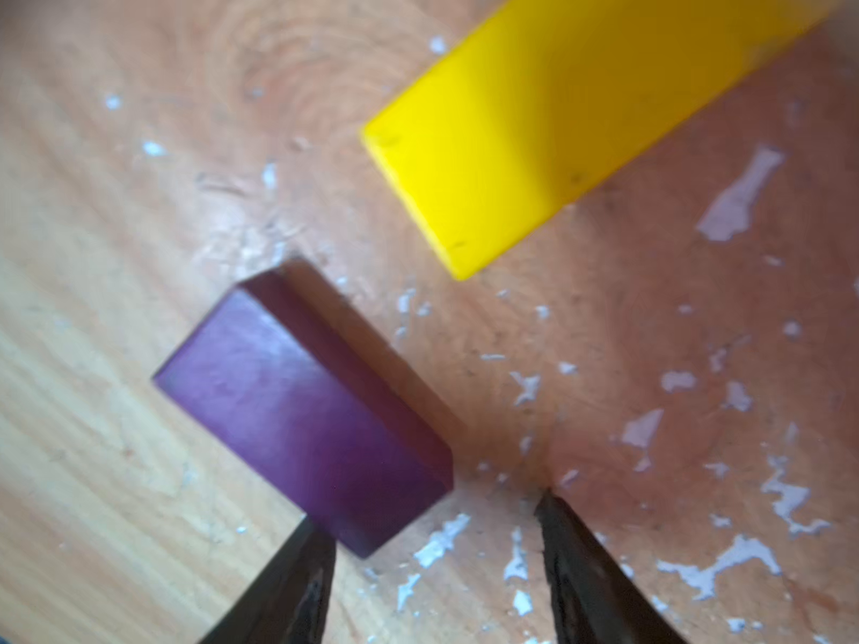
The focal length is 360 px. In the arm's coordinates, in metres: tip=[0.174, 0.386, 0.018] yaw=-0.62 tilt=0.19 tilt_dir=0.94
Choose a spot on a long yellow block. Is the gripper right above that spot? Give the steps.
Long yellow block: pixel (574, 79)
Spot straight below the gripper: (442, 511)
Gap right in the image ~ 0.020 m
Gap up in the image ~ 0.092 m
Image right, in the arm's axes = (cos(yaw), sin(yaw)) = (cos(-0.62), sin(-0.62)) = (0.814, -0.581)
Image up, in the arm's axes = (-sin(yaw), cos(yaw)) = (0.581, 0.814)
Move = gap right * image right + gap up * image up = 0.020 * (0.814, -0.581) + 0.092 * (0.581, 0.814) = (0.070, 0.063) m
Target = tip + move = (0.174, 0.386) + (0.070, 0.063) = (0.244, 0.449) m
Distance to move = sqrt(0.070**2 + 0.063**2) = 0.094 m
Lined up (within 0.02 m)? 0.094 >= 0.02, so no
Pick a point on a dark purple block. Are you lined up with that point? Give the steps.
Dark purple block: pixel (266, 377)
Spot straight below the gripper: (442, 511)
Gap right in the image ~ -0.034 m
Gap up in the image ~ 0.044 m
Image right, in the arm's axes = (cos(yaw), sin(yaw)) = (cos(-0.62), sin(-0.62)) = (0.814, -0.581)
Image up, in the arm's axes = (-sin(yaw), cos(yaw)) = (0.581, 0.814)
Move = gap right * image right + gap up * image up = -0.034 * (0.814, -0.581) + 0.044 * (0.581, 0.814) = (-0.002, 0.056) m
Target = tip + move = (0.174, 0.386) + (-0.002, 0.056) = (0.172, 0.442) m
Distance to move = sqrt((-0.002)**2 + 0.056**2) = 0.056 m
Lined up (within 0.02 m)? 0.056 >= 0.02, so no
